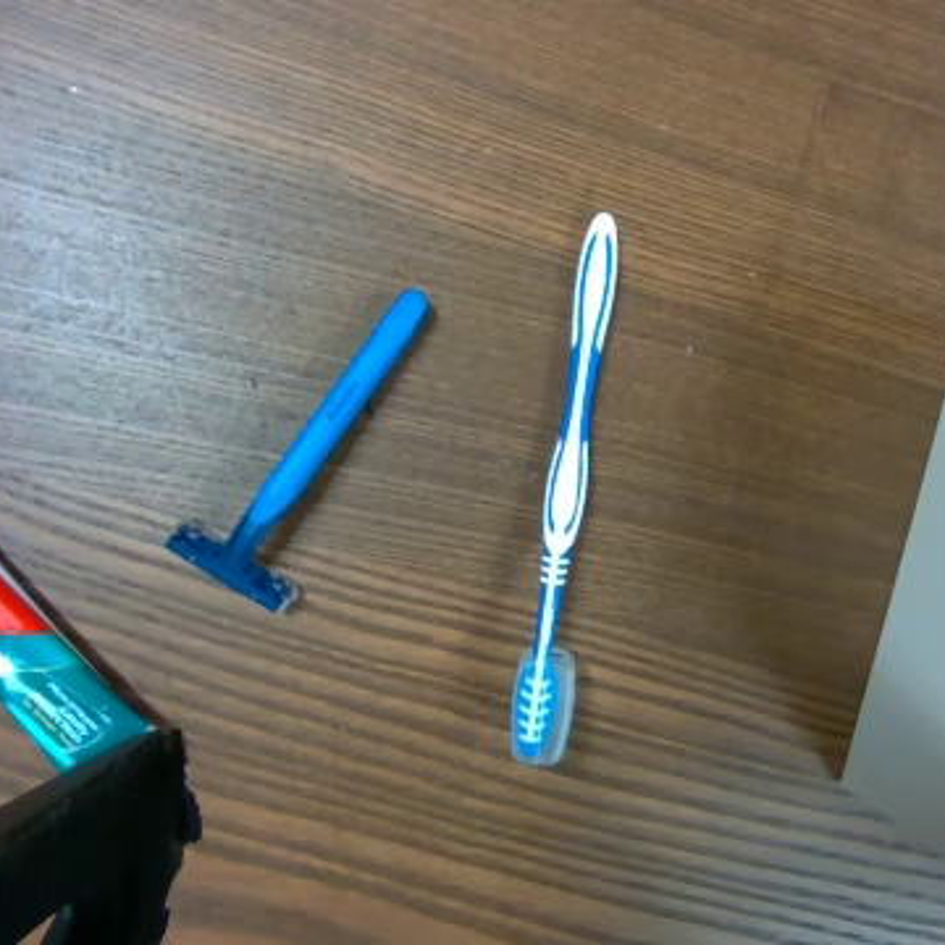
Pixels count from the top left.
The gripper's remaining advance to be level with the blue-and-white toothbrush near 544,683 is 145 mm.
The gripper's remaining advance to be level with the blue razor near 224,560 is 154 mm.
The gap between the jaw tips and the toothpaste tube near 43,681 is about 228 mm.
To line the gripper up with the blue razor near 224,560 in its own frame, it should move 117 mm to the left and 68 mm down.
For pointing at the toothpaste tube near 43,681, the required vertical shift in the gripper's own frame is down.
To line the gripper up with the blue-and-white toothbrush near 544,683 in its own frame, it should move 18 mm to the left and 108 mm down.
